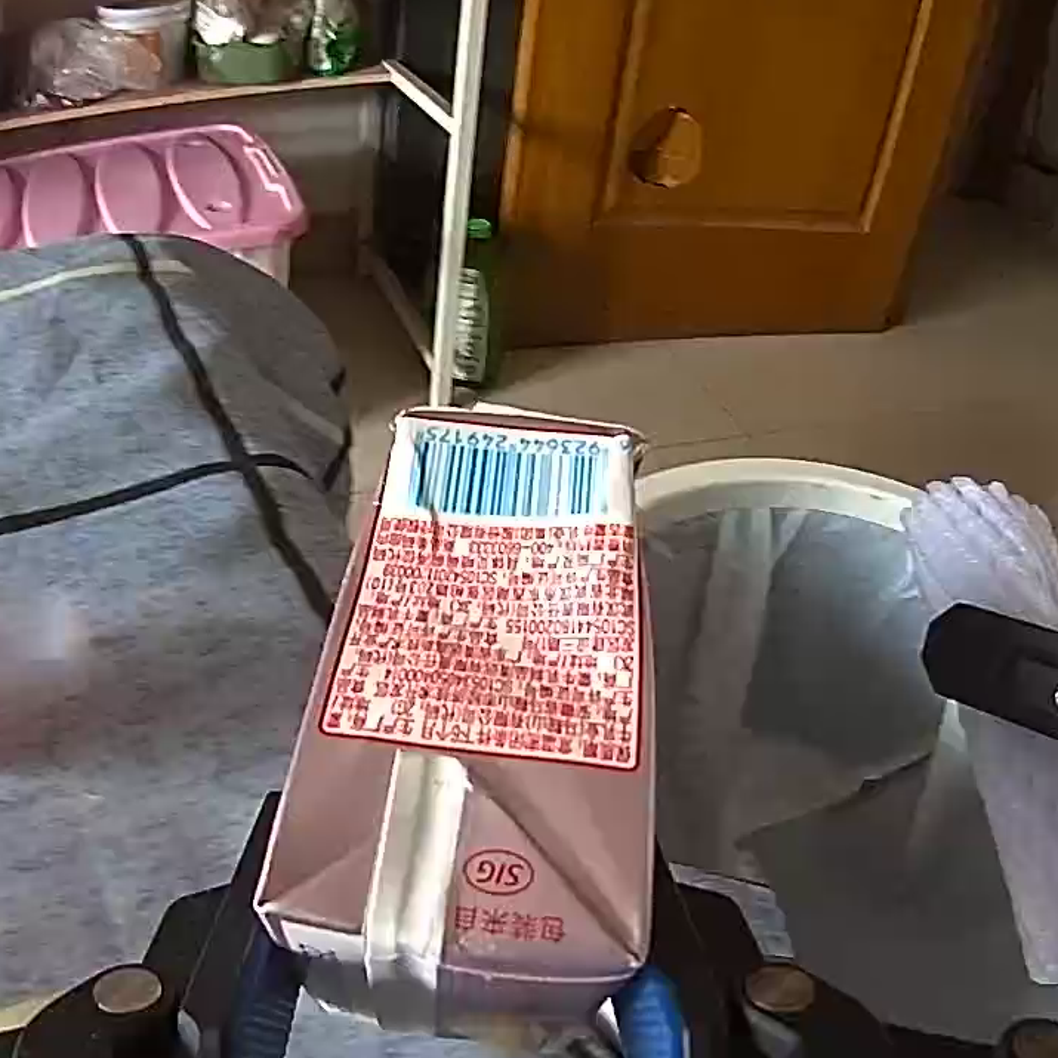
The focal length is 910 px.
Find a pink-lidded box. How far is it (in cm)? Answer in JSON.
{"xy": [463, 836], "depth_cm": 8.5}
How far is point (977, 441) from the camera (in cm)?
131.9
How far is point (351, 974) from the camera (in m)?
0.084
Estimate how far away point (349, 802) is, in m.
0.088
